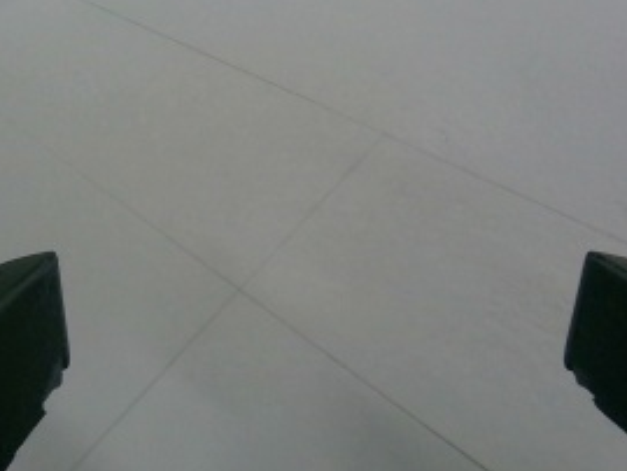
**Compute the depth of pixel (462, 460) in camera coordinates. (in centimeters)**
14.5 centimeters

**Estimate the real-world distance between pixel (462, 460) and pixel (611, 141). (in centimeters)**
13.8 centimeters

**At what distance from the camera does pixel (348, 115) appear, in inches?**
8.9 inches

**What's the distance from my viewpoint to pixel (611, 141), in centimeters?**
20.6 centimeters

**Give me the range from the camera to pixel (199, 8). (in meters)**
0.286 meters

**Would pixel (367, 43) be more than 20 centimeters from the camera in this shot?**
yes

